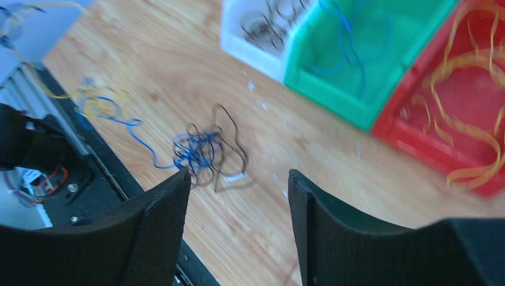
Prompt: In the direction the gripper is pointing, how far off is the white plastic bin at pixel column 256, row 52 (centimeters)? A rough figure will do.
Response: Looks like 23 cm.

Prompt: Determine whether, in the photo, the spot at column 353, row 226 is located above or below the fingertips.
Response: The spot at column 353, row 226 appears below the fingertips in the photo.

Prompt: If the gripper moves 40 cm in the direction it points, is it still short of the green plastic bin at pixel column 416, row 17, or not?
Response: No

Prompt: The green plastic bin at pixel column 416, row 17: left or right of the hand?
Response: That's right.

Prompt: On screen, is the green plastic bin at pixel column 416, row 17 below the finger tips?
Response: No.

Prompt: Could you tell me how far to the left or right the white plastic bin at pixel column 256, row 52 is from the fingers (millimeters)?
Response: 14 mm to the right, approximately.

